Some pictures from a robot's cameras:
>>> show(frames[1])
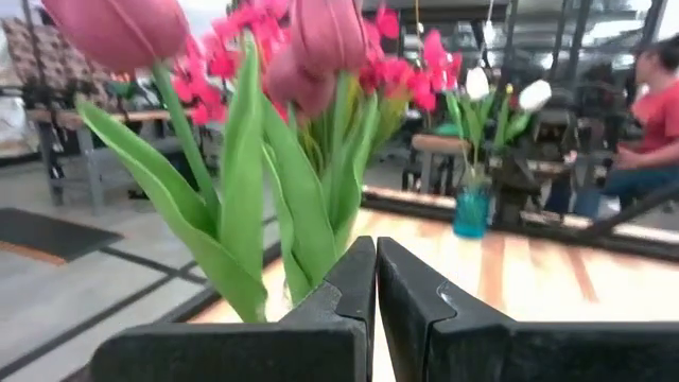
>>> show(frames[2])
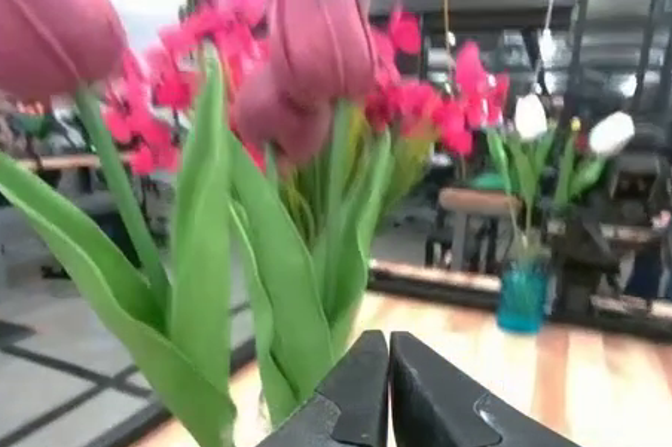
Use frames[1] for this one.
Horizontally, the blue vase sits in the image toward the right.
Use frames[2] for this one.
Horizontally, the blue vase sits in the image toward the right.
